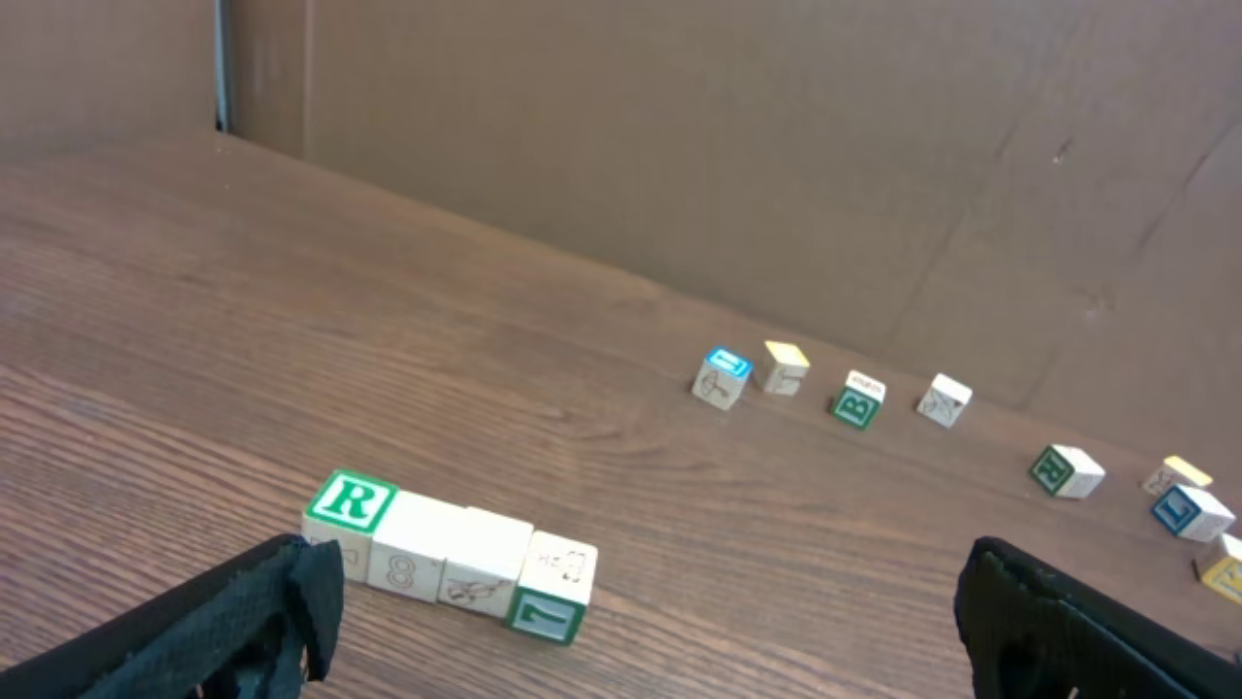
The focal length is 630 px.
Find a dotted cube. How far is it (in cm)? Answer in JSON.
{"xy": [1068, 472], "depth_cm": 47.6}
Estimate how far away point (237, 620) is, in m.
0.077
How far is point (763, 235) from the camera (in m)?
0.600
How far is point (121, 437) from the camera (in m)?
0.293
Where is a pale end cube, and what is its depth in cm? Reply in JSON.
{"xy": [486, 560], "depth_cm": 25.7}
